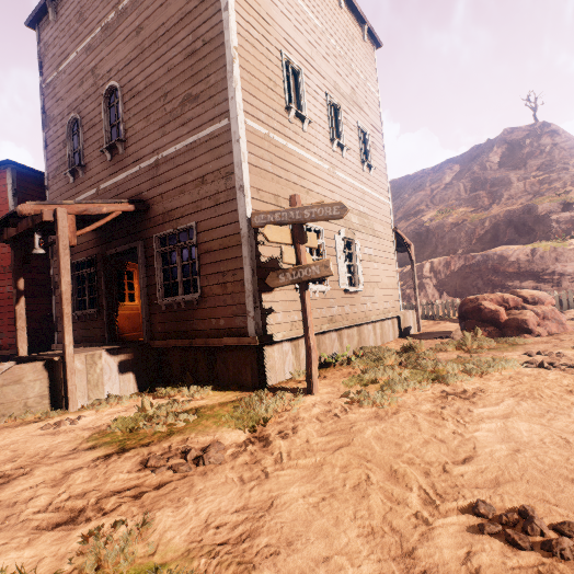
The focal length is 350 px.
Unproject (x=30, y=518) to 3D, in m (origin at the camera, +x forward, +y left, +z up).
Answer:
(2.80, 2.01, -1.83)

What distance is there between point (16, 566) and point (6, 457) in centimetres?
292

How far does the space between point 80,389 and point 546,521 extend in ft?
23.2

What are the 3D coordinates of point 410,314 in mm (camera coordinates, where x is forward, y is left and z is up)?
(13432, -4810, -1100)

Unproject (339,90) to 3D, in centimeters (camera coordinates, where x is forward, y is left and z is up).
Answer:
(1022, -153, 568)

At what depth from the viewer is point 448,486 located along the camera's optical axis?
2.70m

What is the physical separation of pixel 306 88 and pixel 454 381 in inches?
293

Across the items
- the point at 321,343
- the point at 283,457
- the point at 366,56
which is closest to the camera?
the point at 283,457

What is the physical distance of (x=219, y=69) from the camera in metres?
6.72

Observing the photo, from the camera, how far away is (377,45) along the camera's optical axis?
13.4 meters

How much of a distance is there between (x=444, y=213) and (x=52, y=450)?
113 ft

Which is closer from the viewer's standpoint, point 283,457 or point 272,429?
point 283,457

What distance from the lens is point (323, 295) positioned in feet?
27.0

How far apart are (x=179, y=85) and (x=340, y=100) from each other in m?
4.85

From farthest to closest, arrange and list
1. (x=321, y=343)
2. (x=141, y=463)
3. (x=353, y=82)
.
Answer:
1. (x=353, y=82)
2. (x=321, y=343)
3. (x=141, y=463)

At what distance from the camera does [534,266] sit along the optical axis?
18.1 meters

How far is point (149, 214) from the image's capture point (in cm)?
803

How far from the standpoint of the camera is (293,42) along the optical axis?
27.5 ft

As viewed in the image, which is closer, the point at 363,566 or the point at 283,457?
the point at 363,566

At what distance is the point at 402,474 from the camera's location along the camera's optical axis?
2.90 metres

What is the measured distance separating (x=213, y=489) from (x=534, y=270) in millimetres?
20466

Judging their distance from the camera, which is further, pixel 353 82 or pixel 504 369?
pixel 353 82

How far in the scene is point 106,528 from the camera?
2.63 m
